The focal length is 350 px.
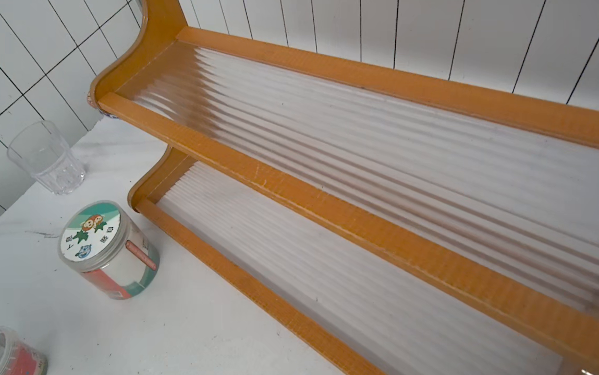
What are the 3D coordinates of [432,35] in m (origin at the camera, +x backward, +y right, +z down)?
(-0.517, 0.168, -0.181)

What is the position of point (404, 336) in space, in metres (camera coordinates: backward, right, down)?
(-0.331, 0.096, 0.131)

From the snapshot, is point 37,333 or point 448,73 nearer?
point 37,333

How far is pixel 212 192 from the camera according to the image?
0.490m

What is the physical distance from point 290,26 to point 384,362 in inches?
20.08

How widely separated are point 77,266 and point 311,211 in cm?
27.6

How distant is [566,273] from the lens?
0.714 feet

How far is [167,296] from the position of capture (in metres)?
0.396

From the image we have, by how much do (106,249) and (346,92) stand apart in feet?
0.935

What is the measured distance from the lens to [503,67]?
497 mm

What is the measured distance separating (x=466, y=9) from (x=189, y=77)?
13.32 inches

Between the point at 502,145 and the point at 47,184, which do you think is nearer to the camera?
the point at 502,145

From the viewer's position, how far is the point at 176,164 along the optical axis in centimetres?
51.0

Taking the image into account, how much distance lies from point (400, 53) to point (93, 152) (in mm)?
535

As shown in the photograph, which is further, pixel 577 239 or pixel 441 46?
pixel 441 46

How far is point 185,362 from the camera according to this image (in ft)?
1.122

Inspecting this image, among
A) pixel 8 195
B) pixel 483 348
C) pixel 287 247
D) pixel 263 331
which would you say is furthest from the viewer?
pixel 8 195

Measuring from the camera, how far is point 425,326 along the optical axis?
33.5 centimetres

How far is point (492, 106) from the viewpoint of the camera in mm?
272

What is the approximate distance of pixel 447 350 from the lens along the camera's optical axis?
1.045ft

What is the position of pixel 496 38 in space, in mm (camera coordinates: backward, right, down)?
(-482, 230, -160)

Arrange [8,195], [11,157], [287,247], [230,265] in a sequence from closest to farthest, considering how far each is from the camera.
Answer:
[230,265] < [287,247] < [11,157] < [8,195]

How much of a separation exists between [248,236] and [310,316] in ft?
0.414
